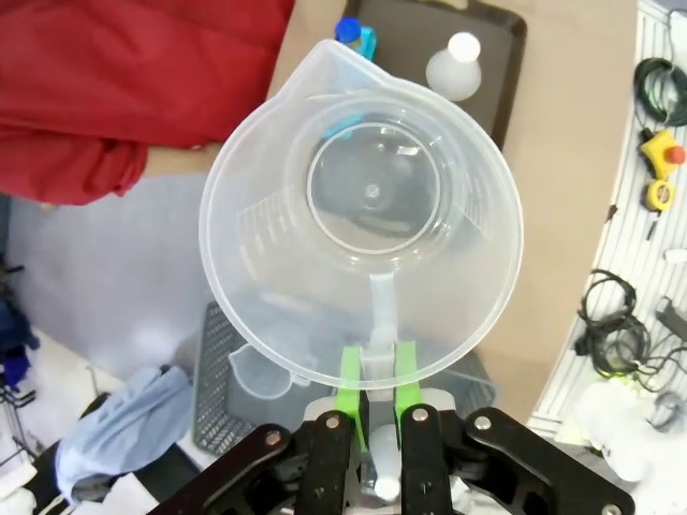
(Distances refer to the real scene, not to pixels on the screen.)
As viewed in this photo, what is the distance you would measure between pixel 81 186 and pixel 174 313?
1.441m

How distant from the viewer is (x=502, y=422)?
0.093 meters

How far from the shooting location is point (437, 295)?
154mm

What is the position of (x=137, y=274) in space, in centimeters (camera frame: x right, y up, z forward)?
(-104.9, -5.2, 177.0)

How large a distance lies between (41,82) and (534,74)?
2.233ft

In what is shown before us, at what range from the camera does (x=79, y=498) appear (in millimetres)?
1100

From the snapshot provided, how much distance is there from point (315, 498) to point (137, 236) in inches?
77.01

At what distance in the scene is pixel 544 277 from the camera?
0.582 m

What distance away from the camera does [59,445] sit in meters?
1.225

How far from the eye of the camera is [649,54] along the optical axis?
0.561m

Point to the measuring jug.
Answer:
(360, 215)

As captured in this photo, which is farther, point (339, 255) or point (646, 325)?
point (646, 325)

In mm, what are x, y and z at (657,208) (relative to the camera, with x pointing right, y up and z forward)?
(629, 111, 605)

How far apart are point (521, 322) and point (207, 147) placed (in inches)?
25.83

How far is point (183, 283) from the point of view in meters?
1.733

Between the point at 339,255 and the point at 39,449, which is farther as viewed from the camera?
the point at 39,449

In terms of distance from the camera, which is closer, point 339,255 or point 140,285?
point 339,255

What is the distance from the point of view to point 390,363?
126 millimetres
